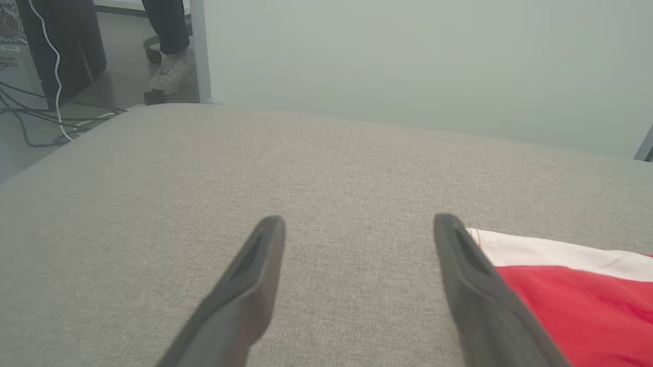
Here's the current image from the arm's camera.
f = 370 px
Q: quick q: the dark computer tower near (29, 22) farther from cam than the spot at (401, 187)? (yes/no)
A: Yes.
Q: Could you estimate how much farther the spot at (46, 13) is from the camera than the spot at (349, 225)? (in millimetres)
A: 1036 millimeters.
Q: The spot at (152, 230) — depth? (in millimetres)
A: 299 millimeters.
Q: What's the distance from my viewpoint to the spot at (212, 111)? (in millimetres)
A: 533 millimeters.
Q: what is distance of the spot at (388, 204) to the camera
(in millimetres)
A: 333 millimeters.
Q: Give the depth of the spot at (327, 0) relative to the camera. (in millimetres)
A: 743 millimeters.
Q: Work out how far the dark computer tower near (29, 22) is from the spot at (349, 225). (in millimetres)
A: 1457 millimeters.
